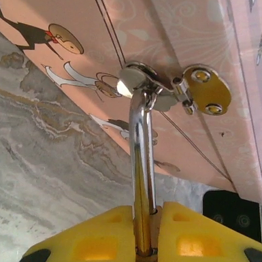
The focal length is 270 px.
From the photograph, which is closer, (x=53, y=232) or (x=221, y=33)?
(x=221, y=33)

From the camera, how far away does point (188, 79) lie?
0.241 feet

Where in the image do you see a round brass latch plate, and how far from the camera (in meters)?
[206, 90], 0.075 meters

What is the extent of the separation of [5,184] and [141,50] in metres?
0.081

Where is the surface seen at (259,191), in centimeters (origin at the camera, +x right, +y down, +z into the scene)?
(7.3, 3.5, 15.1)

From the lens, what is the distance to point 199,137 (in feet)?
0.378

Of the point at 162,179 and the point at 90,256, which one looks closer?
the point at 90,256

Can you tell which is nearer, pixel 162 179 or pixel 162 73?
pixel 162 73

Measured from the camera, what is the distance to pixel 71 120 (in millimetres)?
137

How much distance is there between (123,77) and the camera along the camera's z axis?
82mm

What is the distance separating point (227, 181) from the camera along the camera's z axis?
15.6 cm

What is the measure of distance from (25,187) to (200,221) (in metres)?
0.080

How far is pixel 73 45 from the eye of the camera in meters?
0.087

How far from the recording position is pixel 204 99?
0.080 meters

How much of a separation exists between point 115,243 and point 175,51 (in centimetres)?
5.1

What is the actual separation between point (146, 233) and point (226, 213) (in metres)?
0.131

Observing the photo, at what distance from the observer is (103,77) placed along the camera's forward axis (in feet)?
0.323

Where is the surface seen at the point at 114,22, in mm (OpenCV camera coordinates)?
(-4, -27, 66)

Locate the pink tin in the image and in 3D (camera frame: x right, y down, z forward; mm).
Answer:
(179, 18), at (10, -24, 56)
